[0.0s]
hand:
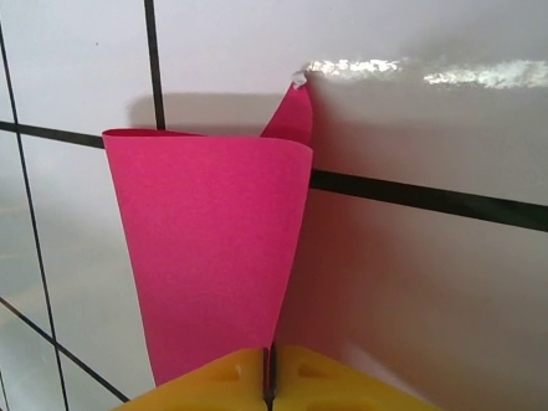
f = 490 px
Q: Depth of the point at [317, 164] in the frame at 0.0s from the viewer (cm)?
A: approximately 9.8 cm
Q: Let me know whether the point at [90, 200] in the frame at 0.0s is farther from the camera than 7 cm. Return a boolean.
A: true
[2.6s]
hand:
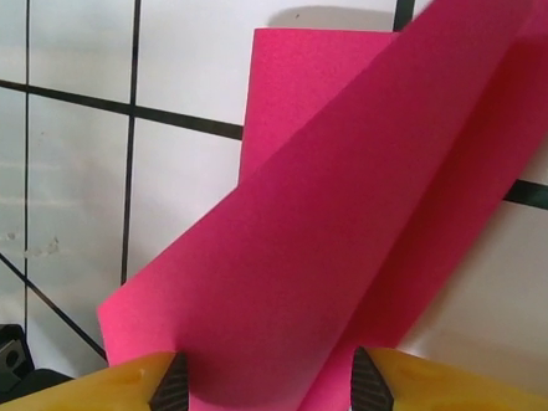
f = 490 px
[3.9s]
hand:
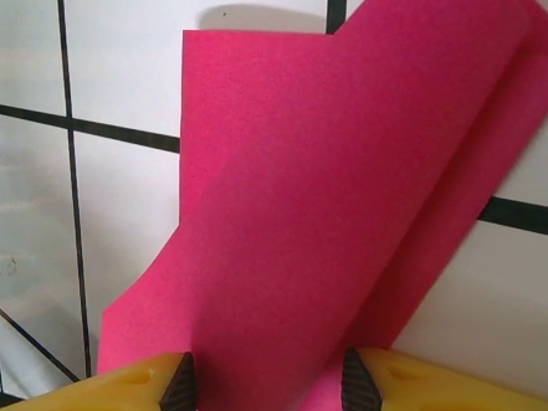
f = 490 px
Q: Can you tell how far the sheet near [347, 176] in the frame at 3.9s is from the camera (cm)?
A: approximately 7.9 cm
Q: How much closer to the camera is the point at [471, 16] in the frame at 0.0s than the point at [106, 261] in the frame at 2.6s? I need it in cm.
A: 11.8 cm
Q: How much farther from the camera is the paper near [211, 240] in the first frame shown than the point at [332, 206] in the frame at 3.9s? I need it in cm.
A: 2.7 cm
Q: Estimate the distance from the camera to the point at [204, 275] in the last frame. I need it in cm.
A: approximately 9.7 cm
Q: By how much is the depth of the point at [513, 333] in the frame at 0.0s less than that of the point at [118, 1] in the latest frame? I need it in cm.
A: 4.4 cm
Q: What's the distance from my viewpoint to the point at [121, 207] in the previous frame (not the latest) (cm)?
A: approximately 17.9 cm
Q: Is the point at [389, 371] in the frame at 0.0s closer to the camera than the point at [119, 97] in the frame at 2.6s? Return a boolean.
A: true
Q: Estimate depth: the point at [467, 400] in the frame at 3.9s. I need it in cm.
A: approximately 7.1 cm
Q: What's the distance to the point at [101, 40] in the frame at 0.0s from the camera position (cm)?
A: approximately 13.9 cm
